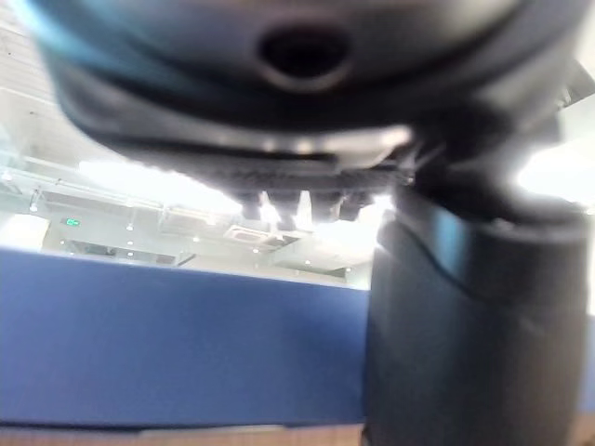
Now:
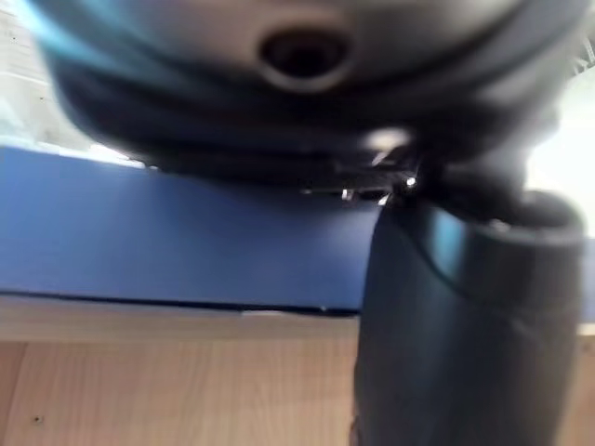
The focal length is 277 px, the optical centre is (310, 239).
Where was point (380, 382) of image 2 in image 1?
on the gripper
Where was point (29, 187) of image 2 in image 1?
out of view
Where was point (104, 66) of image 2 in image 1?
on the gripper
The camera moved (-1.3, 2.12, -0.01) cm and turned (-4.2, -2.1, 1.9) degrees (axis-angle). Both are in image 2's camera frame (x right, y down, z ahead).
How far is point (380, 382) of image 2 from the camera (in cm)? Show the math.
Match in image 1: it moves with the camera, so can't triangulate
Estimated depth ≈ 6.9 cm
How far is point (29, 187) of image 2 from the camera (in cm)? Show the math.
Match in image 1: out of view, so can't triangulate
Estimated depth ≈ 4.7 cm
